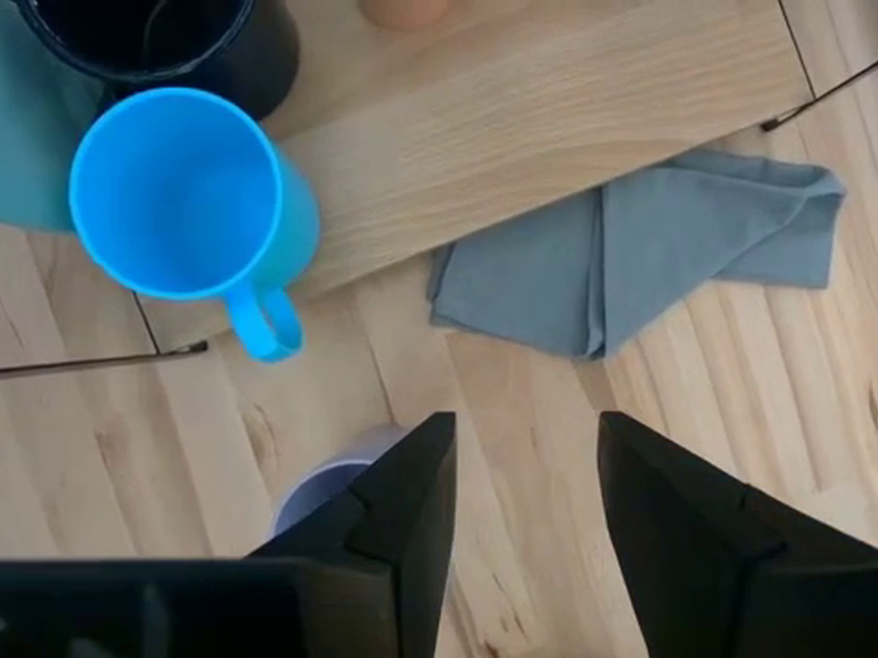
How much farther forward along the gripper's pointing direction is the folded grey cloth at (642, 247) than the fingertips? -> 272 mm.
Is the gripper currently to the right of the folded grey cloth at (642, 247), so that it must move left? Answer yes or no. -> No.
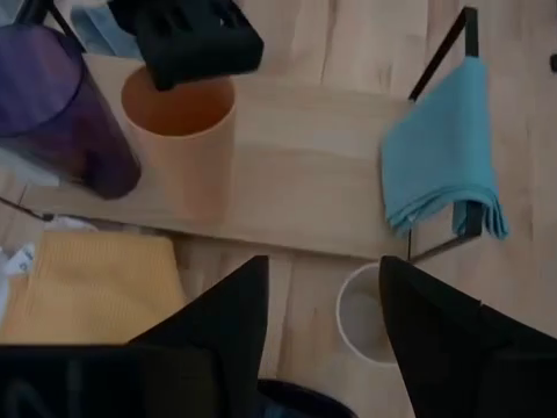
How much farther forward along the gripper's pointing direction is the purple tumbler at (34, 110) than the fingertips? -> 213 mm.
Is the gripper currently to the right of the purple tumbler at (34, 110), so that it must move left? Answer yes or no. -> Yes.
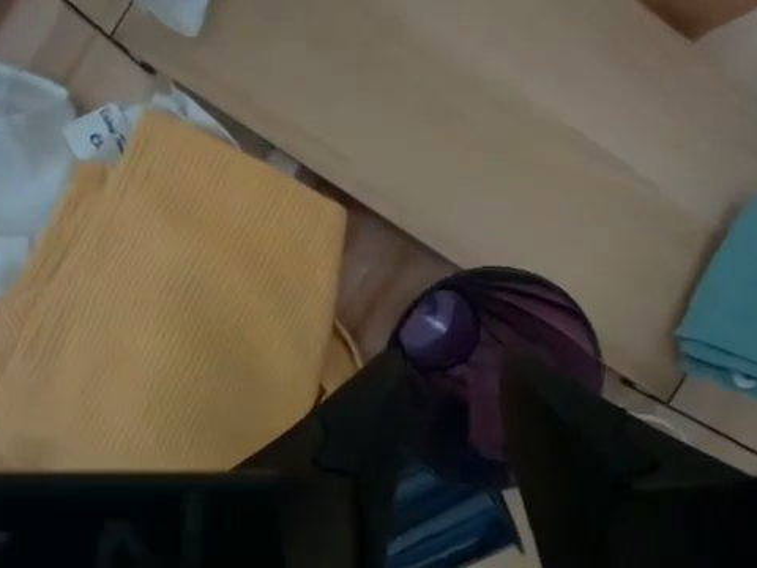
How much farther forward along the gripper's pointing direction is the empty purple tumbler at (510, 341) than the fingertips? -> 83 mm.
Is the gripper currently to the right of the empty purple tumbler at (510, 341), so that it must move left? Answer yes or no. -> No.
